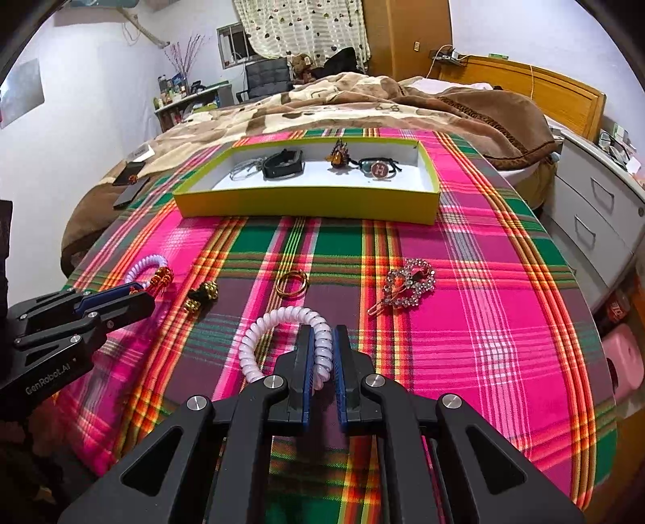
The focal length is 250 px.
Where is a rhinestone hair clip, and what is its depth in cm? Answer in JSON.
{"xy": [409, 286], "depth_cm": 15.2}
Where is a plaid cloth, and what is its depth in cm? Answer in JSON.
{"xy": [484, 282], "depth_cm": 15.5}
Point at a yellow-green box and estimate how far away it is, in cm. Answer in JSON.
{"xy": [306, 206], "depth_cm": 21.9}
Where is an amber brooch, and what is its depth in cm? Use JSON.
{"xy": [338, 155], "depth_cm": 27.8}
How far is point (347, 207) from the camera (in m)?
0.211
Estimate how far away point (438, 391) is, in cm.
11.0
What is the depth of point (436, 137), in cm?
38.9
